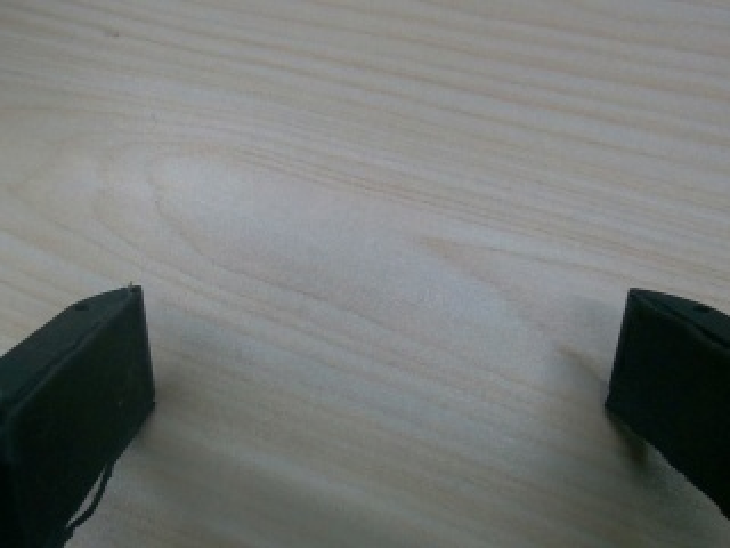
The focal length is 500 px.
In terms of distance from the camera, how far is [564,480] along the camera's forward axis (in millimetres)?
93

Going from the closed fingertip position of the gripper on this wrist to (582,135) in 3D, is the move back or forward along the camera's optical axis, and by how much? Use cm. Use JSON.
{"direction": "forward", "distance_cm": 1.9}

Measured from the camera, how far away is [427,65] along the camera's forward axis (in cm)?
14.2

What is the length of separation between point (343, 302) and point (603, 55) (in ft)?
0.36

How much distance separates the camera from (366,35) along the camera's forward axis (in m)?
0.15

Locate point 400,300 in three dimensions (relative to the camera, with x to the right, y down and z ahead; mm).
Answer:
(8, 6, 108)

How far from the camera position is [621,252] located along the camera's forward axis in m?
0.12

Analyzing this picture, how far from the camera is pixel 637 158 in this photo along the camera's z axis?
0.425ft

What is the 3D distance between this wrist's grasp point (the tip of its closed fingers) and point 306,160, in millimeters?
41

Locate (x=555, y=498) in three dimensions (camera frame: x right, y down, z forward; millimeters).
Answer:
(34, 41, 92)

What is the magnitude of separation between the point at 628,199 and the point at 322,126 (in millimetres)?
78

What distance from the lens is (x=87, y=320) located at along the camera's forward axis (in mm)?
68

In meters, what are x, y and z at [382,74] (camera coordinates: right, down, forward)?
(0.005, -0.056, 0.139)

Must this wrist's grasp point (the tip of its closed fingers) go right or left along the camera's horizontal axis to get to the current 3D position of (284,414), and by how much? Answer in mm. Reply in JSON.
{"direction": "left", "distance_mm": 18}

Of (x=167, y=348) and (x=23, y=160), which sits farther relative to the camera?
(x=23, y=160)

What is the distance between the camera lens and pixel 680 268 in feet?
0.38

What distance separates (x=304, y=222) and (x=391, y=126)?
0.121 feet

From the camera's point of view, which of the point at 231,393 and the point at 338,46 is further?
the point at 338,46

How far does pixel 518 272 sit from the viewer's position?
0.370 feet

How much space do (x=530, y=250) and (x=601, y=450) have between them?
4.4cm

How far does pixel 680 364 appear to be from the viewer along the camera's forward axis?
0.07m

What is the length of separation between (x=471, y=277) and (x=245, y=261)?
5.1 centimetres

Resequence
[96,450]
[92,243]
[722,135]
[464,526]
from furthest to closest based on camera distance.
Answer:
[722,135]
[92,243]
[464,526]
[96,450]

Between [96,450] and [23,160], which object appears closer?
[96,450]

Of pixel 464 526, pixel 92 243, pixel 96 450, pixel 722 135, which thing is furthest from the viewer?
pixel 722 135

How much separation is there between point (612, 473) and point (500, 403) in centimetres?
2.3

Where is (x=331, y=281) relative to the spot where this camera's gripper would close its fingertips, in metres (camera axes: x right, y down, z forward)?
(-0.010, -0.005, -0.003)
